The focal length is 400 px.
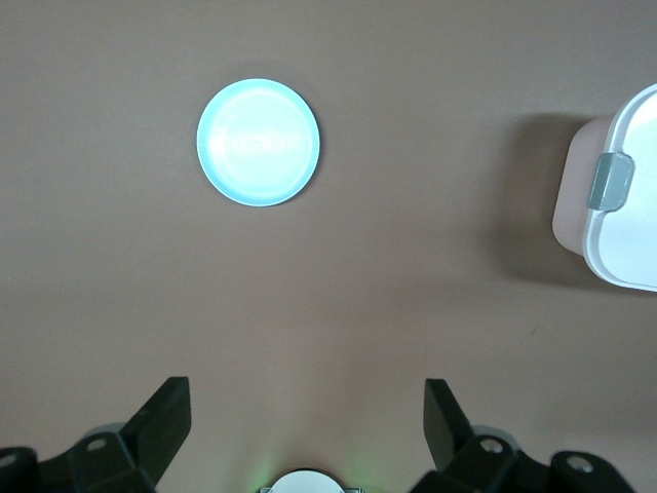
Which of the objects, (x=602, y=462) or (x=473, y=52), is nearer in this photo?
(x=602, y=462)

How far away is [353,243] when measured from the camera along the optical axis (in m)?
0.635

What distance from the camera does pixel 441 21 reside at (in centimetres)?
56.8

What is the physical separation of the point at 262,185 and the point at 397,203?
0.212 metres

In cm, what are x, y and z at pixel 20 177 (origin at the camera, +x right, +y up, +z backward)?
(-50.2, 11.9, -63.4)

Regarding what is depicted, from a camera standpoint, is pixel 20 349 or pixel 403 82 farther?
pixel 20 349

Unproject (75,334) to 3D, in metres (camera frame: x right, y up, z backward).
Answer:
(-0.444, -0.144, -0.683)

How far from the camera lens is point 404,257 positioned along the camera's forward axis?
63.6 centimetres

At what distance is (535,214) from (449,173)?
0.493 ft

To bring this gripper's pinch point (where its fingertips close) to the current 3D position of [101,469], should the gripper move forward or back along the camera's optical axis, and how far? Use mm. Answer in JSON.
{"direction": "back", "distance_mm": 71}

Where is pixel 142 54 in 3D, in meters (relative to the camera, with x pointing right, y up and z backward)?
(-0.285, 0.294, -0.592)

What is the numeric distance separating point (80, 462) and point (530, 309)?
2.198 ft

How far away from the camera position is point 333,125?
0.601m

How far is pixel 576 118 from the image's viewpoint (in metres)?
0.586

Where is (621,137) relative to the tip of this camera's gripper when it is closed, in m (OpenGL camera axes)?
(0.338, 0.191, -0.281)

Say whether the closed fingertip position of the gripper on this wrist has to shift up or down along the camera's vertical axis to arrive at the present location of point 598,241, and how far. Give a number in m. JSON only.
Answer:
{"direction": "up", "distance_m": 0.073}

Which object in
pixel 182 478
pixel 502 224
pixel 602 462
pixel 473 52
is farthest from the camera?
pixel 182 478

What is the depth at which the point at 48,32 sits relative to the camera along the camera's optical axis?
1.939 ft

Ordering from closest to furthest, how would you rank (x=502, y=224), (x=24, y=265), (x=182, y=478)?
(x=502, y=224)
(x=24, y=265)
(x=182, y=478)

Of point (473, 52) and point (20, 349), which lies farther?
point (20, 349)

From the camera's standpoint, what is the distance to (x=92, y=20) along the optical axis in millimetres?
585

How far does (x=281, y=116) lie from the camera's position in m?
0.593

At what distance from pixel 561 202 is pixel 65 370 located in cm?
86.6

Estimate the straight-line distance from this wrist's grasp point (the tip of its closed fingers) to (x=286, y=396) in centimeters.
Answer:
56.4

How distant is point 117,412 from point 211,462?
0.193m

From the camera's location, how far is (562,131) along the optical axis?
0.590 meters

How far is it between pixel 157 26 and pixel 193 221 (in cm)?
29.2
